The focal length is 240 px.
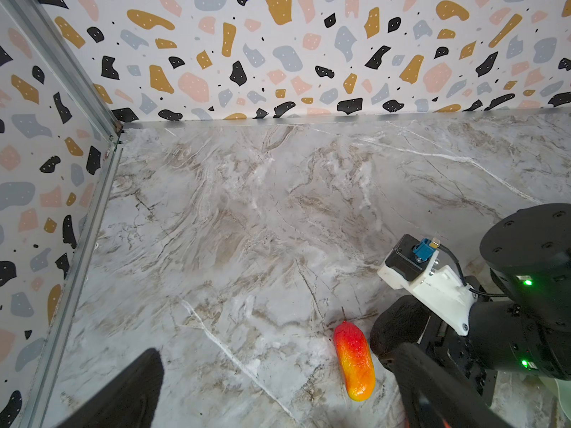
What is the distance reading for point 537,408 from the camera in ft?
0.990

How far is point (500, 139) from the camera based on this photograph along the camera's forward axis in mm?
520

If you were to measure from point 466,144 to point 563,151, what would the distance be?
0.622 ft

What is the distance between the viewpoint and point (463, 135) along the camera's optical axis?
0.521 meters

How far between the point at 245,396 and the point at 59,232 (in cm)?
39.7

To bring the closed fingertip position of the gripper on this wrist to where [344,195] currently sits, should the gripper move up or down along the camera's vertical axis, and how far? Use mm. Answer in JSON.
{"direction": "up", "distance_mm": 84}

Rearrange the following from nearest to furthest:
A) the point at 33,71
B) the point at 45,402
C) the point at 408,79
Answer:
the point at 45,402 < the point at 33,71 < the point at 408,79

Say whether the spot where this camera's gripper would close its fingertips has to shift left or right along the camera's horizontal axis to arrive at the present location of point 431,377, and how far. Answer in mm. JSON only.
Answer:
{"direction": "right", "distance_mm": 49}

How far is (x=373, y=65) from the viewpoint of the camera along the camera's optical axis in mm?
484

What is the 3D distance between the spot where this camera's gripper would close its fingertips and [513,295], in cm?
17.8

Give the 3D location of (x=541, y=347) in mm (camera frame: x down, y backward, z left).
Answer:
(93, -181, -191)

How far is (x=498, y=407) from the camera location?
0.987 feet

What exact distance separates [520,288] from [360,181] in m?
0.316

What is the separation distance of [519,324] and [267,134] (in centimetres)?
45.2

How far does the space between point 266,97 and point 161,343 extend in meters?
0.463

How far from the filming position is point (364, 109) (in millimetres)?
564

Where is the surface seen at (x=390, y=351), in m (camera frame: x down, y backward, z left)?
(0.151, -0.279, -0.123)

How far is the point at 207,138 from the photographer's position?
496mm

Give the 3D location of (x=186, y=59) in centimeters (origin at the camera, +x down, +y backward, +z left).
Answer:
(-26.3, -44.2, 18.1)

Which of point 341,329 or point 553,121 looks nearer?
point 341,329

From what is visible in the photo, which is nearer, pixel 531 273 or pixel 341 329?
pixel 531 273

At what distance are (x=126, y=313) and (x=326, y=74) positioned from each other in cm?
52.6

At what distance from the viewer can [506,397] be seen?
306 mm

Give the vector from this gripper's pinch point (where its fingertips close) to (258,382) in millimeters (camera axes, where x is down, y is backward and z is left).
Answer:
(150, -210, 32)

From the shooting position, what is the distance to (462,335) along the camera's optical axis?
22.4 cm

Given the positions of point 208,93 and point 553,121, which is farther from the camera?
point 553,121

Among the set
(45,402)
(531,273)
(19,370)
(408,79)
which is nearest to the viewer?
(531,273)
